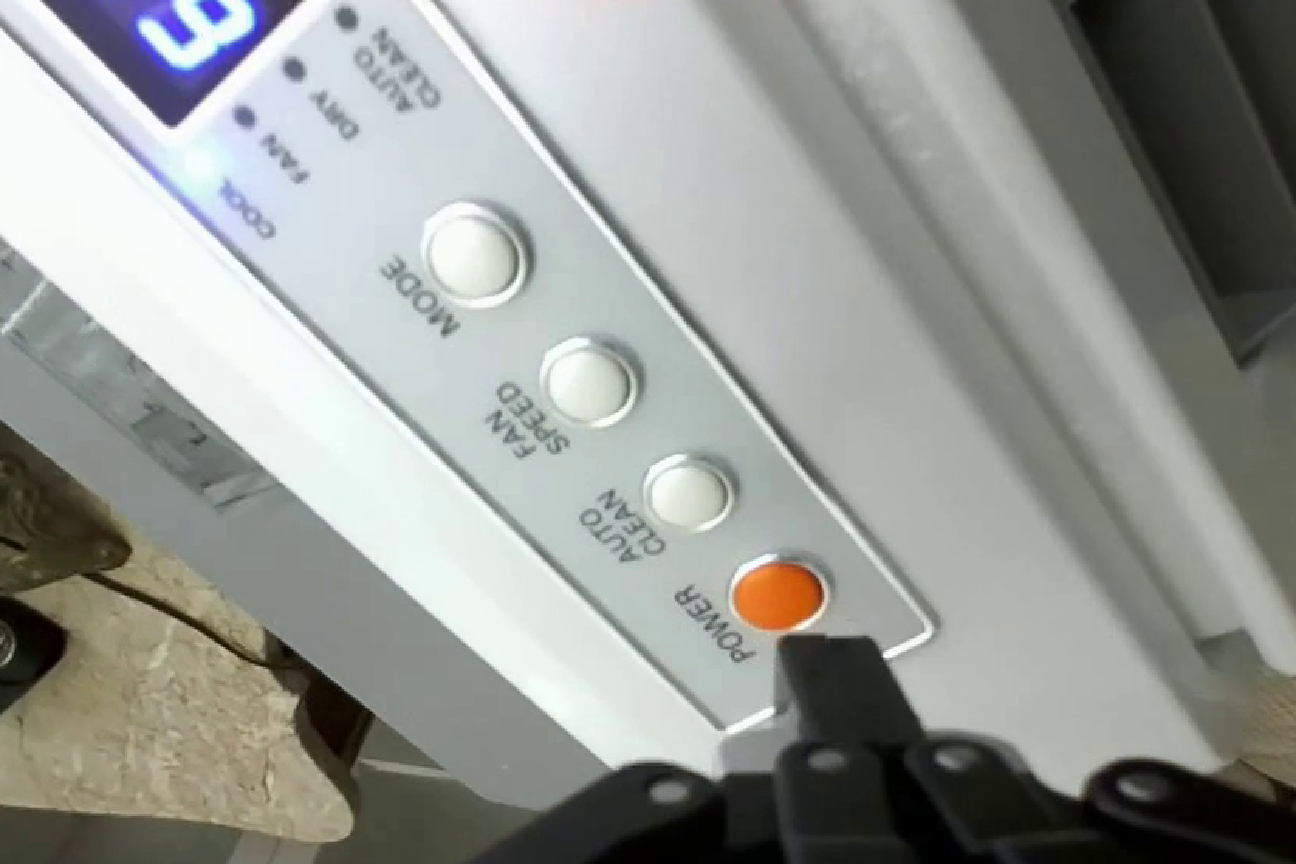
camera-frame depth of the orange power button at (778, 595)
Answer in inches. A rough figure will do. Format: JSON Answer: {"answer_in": 8}
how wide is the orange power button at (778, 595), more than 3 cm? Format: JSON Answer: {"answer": false}
